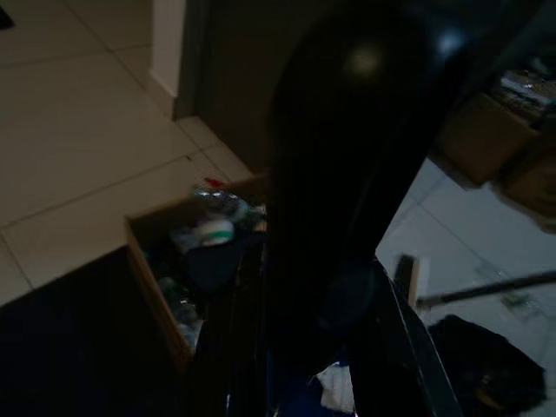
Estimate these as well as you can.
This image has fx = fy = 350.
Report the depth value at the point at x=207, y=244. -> That's 68.8 centimeters.
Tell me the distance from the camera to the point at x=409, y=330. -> About 6.7 centimeters.
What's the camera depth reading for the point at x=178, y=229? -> Roughly 70.7 centimeters.
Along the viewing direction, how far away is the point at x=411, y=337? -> Around 6.6 centimeters.
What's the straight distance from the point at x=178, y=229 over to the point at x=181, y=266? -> Roughly 9.3 centimeters in a straight line.
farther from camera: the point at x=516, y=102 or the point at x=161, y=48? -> The point at x=516, y=102.
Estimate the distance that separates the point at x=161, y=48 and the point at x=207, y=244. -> About 60.9 centimeters.
